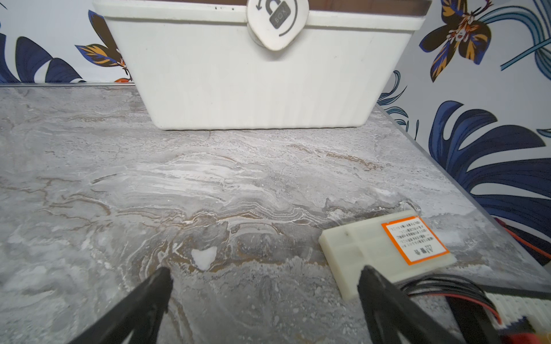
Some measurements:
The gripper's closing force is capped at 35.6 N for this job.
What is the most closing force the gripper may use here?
The closing force may be at most 35.6 N.
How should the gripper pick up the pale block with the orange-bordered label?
Grip its sides gently, avoiding the wires.
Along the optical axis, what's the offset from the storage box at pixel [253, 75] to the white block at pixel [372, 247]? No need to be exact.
around -6 centimeters
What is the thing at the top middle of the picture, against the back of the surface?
It is a large white plastic bin with a padlock symbol on its front latch.
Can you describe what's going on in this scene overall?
A dark two-fingered gripper reaches over a grey marble-patterned surface. A few items rest on it, some towards the back and some near the right-hand finger, and the backdrop is printed with blue leaves and brownish flowers.
